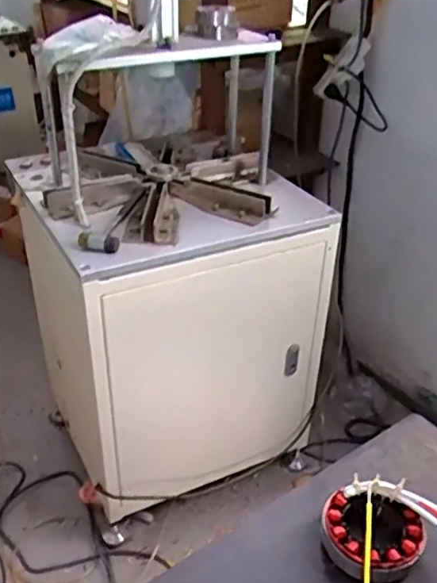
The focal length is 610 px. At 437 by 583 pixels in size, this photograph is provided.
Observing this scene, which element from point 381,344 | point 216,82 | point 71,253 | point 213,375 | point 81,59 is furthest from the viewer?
point 381,344

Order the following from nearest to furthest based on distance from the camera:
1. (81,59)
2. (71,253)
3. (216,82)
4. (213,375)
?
(81,59) < (71,253) < (213,375) < (216,82)

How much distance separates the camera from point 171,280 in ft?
3.589

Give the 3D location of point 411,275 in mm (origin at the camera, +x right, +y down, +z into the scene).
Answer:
(573, -46, 1851)

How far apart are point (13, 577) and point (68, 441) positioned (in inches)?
14.88

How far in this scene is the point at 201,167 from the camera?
133.5 centimetres

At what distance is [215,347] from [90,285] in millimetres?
335

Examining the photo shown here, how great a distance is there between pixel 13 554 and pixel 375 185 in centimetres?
138.0

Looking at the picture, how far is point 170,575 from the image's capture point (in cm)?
53.9

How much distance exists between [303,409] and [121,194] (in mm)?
660

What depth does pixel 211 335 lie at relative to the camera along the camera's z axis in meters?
1.223

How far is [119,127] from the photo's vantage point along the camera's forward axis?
1.737m

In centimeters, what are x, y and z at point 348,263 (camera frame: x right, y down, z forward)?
(40.8, -8.6, 195.0)

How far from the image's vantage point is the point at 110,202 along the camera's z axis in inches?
47.74

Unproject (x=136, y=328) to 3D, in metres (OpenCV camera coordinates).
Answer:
(-0.151, 0.069, 1.126)

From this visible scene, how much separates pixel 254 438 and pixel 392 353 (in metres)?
0.664

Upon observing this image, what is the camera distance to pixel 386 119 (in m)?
1.691

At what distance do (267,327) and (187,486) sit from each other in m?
0.439

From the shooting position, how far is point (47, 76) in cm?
108.7

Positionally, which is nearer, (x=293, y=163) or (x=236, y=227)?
(x=236, y=227)

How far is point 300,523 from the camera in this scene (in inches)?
22.47

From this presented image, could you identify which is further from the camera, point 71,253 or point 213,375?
point 213,375

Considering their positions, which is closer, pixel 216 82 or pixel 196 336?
pixel 196 336
